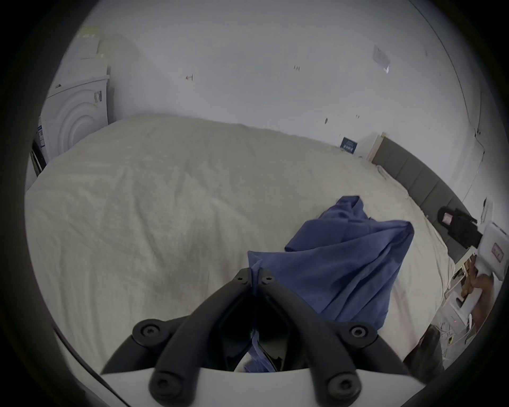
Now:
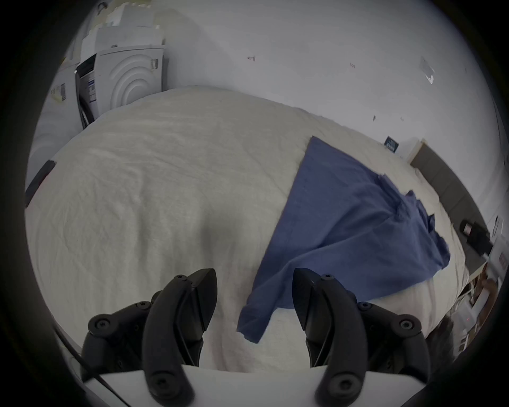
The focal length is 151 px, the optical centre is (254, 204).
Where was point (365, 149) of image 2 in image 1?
[311, 159]
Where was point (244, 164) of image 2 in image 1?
[131, 223]
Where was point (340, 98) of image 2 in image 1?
[286, 106]
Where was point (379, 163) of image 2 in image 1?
[327, 172]
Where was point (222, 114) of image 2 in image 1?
[137, 155]
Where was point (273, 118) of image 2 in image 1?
[193, 147]
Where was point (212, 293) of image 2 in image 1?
on the gripper
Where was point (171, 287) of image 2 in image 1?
on the gripper
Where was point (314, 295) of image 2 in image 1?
on the gripper
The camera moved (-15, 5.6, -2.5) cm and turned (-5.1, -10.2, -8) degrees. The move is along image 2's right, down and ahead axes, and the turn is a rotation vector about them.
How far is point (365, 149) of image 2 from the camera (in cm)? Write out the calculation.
In image 1: (311, 159)
Lens distortion: too large to triangulate
Estimated depth ≈ 56.0 cm
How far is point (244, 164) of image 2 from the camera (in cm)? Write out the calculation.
In image 1: (131, 223)
Lens distortion: too large to triangulate
Estimated depth ≈ 25.2 cm
